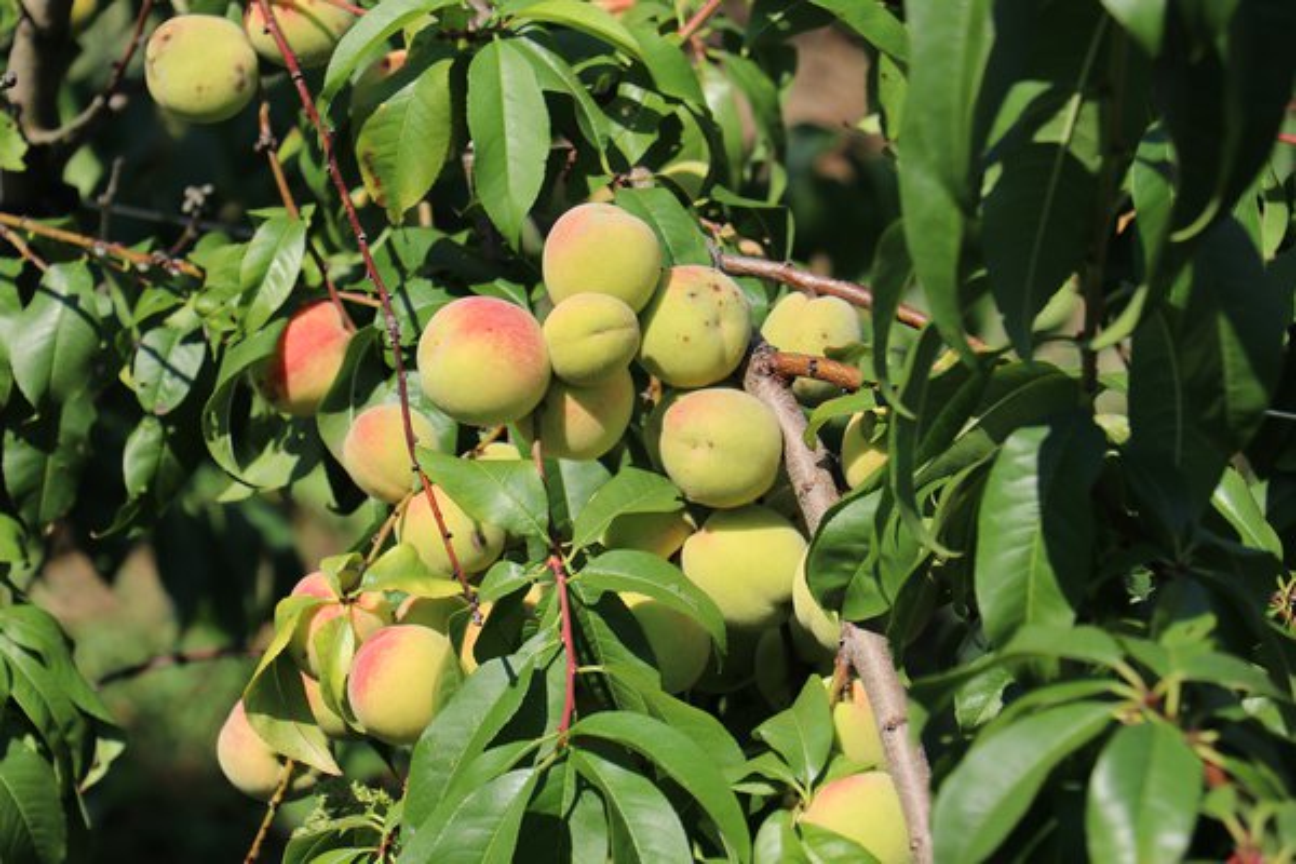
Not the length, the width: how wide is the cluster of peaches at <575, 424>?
0.264 m.
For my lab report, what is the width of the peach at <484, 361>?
0.054 m.
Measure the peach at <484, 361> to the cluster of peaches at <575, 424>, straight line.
0.053 m.
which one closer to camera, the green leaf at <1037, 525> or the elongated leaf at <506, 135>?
The green leaf.
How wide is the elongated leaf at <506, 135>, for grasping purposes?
0.032 m.
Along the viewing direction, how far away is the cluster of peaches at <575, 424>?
1.033 m.
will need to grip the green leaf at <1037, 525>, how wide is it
0.039 m.
